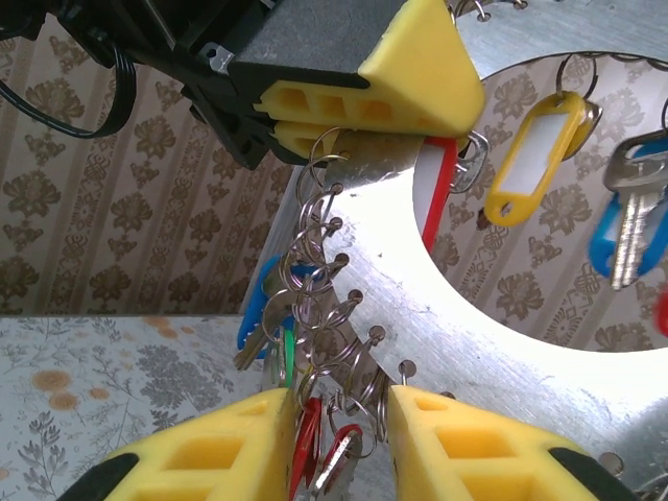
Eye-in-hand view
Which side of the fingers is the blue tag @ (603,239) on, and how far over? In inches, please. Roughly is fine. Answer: Close to 3 in right.
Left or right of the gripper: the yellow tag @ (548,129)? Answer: The answer is right.
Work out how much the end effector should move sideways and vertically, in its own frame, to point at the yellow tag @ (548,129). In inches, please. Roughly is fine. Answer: Shift 3 in right and 2 in up.
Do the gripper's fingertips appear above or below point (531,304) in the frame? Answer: In the frame, the gripper's fingertips are below point (531,304).
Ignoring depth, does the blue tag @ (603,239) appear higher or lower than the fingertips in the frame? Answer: The blue tag @ (603,239) is higher in the frame.
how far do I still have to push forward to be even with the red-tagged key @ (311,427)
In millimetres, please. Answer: The red-tagged key @ (311,427) is 6 mm ahead.
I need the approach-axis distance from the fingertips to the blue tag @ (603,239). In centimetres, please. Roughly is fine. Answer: I'd say 5 cm.
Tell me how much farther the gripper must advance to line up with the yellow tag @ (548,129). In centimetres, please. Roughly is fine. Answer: 6 cm more.
